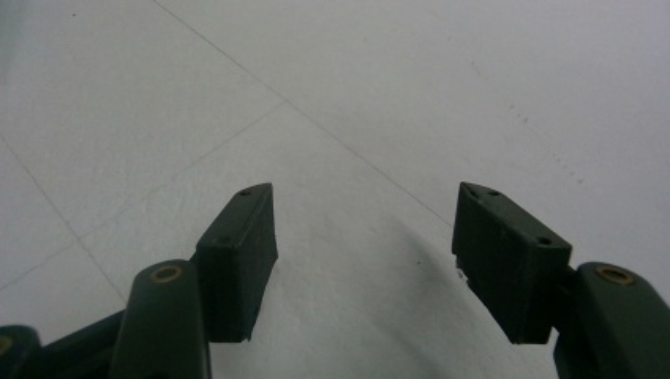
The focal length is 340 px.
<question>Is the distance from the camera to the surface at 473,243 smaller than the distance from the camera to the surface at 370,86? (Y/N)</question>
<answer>Y</answer>
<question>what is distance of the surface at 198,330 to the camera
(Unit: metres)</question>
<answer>Roughly 0.053 m</answer>
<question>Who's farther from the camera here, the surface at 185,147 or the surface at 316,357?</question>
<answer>The surface at 185,147</answer>
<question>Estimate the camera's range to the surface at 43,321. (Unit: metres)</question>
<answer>Roughly 0.099 m</answer>
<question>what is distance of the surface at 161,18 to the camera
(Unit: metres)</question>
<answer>Roughly 0.176 m</answer>
